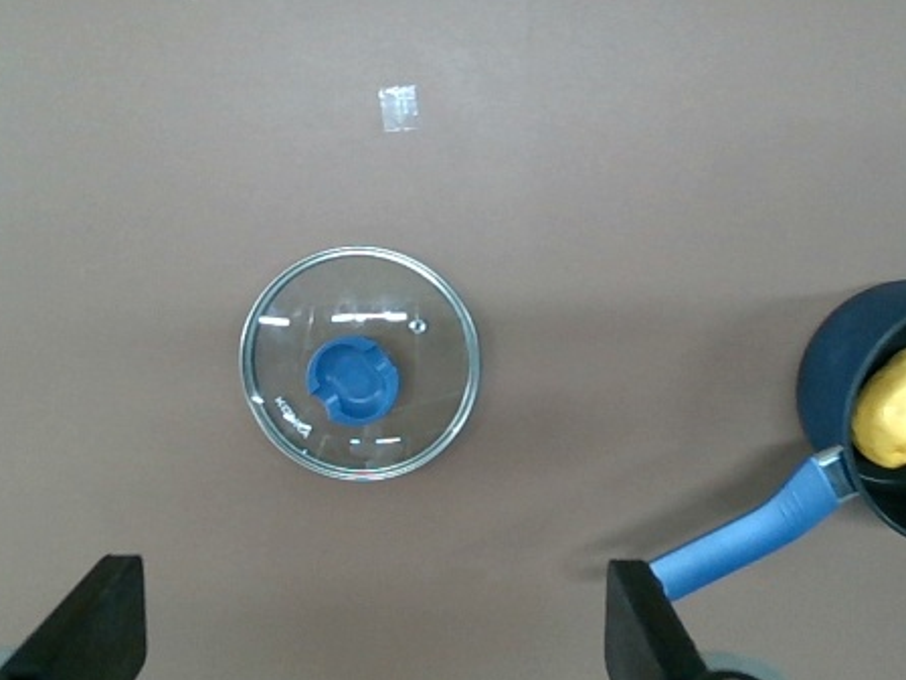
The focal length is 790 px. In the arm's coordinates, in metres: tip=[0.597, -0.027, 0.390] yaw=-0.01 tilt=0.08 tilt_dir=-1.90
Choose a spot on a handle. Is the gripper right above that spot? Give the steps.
Handle: pixel (820, 482)
Going straight down, the gripper lands at: (428, 276)
Gap right in the picture ~ 0.247 m
Gap up in the picture ~ -0.122 m
Picture right, in the arm's axes = (cos(yaw), sin(yaw)) = (cos(-0.01), sin(-0.01)) = (1.000, -0.010)
Picture up, in the arm's axes = (-sin(yaw), cos(yaw)) = (0.010, 1.000)
Move = gap right * picture right + gap up * picture up = 0.247 * (1.000, -0.010) + (-0.122) * (0.010, 1.000) = (0.246, -0.124) m
Target = tip + move = (0.597, -0.027) + (0.246, -0.124) = (0.843, -0.151) m
Distance to move = sqrt(0.246**2 + (-0.124)**2) = 0.275 m
Lined up (within 0.02 m)? 0.275 >= 0.02, so no
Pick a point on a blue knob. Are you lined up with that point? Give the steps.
Blue knob: pixel (352, 375)
Going straight down, the gripper lands at: (428, 276)
Gap right in the picture ~ -0.049 m
Gap up in the picture ~ -0.056 m
Picture right, in the arm's axes = (cos(yaw), sin(yaw)) = (cos(-0.01), sin(-0.01)) = (1.000, -0.010)
Picture up, in the arm's axes = (-sin(yaw), cos(yaw)) = (0.010, 1.000)
Move = gap right * picture right + gap up * picture up = -0.049 * (1.000, -0.010) + (-0.056) * (0.010, 1.000) = (-0.050, -0.056) m
Target = tip + move = (0.597, -0.027) + (-0.050, -0.056) = (0.547, -0.083) m
Distance to move = sqrt((-0.050)**2 + (-0.056)**2) = 0.075 m
Lined up (within 0.02 m)? 0.075 >= 0.02, so no
